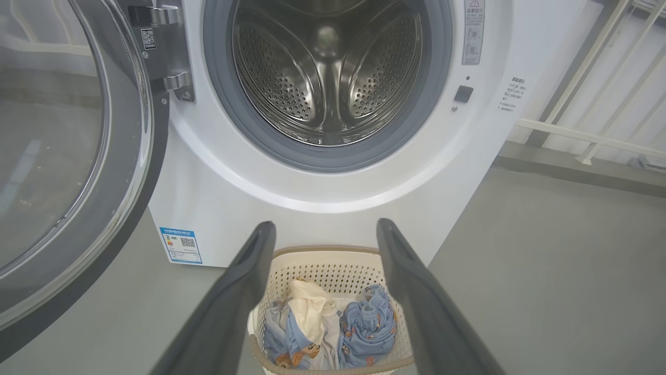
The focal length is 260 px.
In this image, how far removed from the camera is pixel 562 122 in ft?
3.834

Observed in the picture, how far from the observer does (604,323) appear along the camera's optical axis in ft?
1.973

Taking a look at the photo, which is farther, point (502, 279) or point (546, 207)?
point (546, 207)

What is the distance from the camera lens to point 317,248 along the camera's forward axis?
509 millimetres

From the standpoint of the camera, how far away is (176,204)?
444mm

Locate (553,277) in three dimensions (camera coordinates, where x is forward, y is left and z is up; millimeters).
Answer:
(706, -632, -269)

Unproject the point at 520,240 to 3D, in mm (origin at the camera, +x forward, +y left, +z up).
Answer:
(810, -605, -187)

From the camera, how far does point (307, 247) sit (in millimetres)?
507

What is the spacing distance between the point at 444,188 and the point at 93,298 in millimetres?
697

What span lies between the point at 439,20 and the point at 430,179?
9.12 inches

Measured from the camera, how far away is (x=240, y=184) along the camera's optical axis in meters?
0.426

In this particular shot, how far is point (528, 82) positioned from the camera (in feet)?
1.108

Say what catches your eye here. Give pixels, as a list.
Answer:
- washing machine door (78, 155)

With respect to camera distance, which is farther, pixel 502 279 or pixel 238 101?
pixel 502 279

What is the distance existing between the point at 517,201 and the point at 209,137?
1.118 metres

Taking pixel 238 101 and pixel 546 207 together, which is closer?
pixel 238 101

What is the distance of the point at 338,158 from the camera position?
1.374 ft

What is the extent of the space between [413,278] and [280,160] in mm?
367
